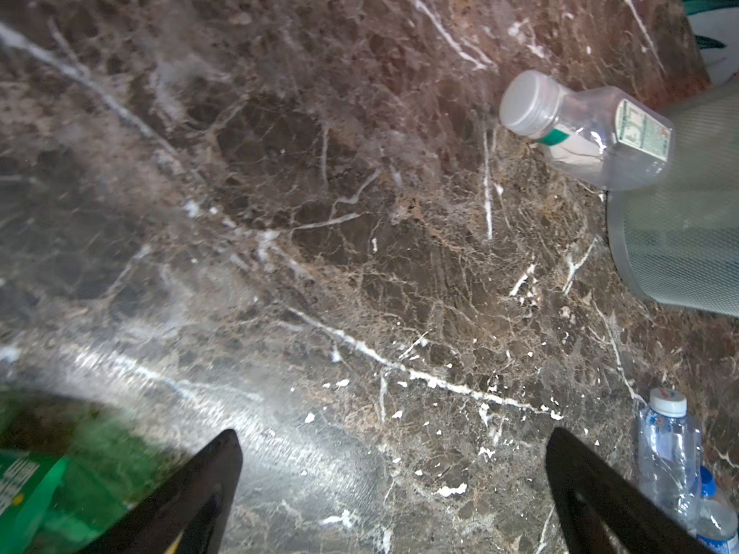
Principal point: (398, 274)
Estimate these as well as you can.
Estimate the position of the white bottle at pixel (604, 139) with respect to the gripper's fingertips: three numbers x, y, z in cm, camera axes x right, y down, z forward. -> (16.8, -14.4, 14.9)
In the camera's frame, with x right, y down, z forward, what is the (x, y, z) position of the sun-print label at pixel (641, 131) in cm? -> (20.5, -10.4, 25.4)
